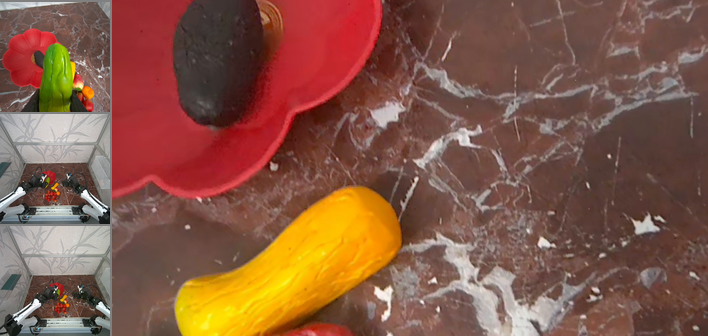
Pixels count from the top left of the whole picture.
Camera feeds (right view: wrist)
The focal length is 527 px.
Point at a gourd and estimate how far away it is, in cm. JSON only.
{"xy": [287, 269], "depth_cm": 25.7}
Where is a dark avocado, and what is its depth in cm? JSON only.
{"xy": [217, 50], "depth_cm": 31.7}
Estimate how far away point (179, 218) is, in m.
0.34
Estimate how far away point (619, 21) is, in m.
0.30
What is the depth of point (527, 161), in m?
0.29
